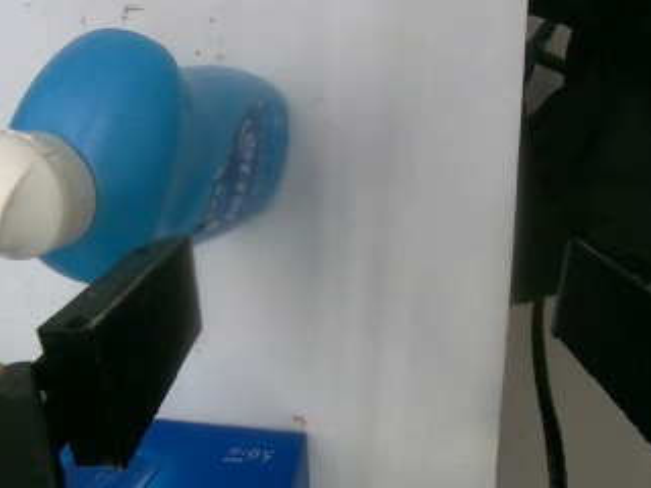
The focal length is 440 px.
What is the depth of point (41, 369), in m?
0.067
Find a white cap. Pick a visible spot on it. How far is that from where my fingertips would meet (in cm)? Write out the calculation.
Where the fingertips would meet: at (369, 273), depth ≈ 11.4 cm
White cap: at (9, 200), depth ≈ 10.4 cm
Forward = object depth - fingertip depth = 10.4 - 11.4 = -1.0 cm
Right of the fingertips ≈ -8.6 cm
Down from the fingertips ≈ -1.8 cm
Straight-line distance = √(forward² + right² + down²) = √((-1.0)² + (-8.6)² + (-1.8)²) = 8.8 cm
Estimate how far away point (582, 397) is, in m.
1.034
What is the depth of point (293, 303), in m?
0.314
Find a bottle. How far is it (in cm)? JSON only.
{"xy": [159, 143], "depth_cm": 13.4}
